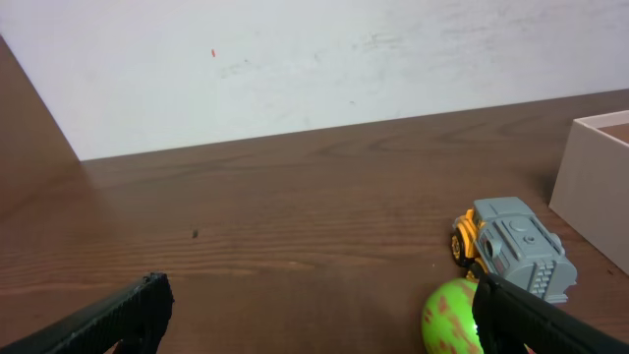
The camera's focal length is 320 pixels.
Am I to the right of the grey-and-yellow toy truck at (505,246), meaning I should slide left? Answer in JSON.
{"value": false}
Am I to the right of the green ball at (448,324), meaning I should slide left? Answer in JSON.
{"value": false}
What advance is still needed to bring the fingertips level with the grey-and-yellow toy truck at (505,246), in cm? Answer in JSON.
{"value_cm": 11.1}
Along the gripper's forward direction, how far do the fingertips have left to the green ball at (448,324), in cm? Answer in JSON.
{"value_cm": 6.8}
